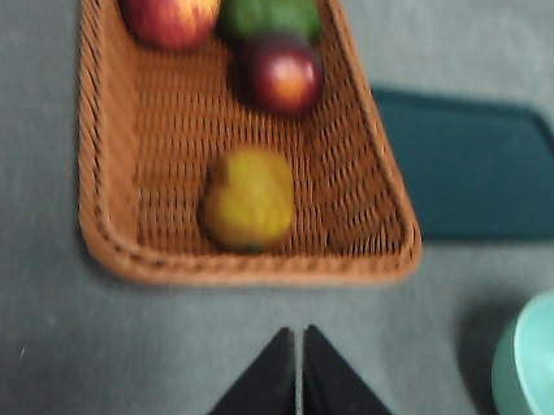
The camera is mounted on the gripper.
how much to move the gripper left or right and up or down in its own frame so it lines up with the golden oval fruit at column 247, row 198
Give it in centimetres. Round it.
3 centimetres to the left, 5 centimetres down

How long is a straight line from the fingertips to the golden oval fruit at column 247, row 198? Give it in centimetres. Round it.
22 centimetres

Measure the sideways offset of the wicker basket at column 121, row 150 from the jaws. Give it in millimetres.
106 millimetres to the left

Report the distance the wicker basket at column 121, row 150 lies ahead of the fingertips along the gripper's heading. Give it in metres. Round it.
0.23 metres

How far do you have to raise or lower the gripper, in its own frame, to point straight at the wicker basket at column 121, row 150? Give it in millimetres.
23 millimetres down

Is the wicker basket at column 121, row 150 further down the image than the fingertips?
no

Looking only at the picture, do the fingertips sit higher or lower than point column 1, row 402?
higher

